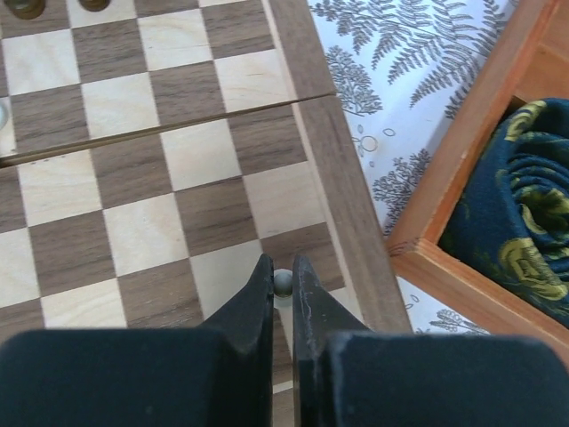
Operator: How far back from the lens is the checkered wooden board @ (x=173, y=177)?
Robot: I'd estimate 17 cm.
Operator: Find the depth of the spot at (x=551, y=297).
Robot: It's roughly 13 cm from the lens.
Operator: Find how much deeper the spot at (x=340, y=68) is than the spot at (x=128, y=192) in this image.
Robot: The gap is 5 cm.
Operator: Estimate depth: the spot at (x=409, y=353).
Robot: 3 cm.
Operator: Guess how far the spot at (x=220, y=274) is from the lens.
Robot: Looks like 16 cm.
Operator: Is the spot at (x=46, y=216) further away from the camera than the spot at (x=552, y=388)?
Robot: Yes.
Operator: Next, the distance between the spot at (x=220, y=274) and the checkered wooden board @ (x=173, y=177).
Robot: It's about 5 cm.
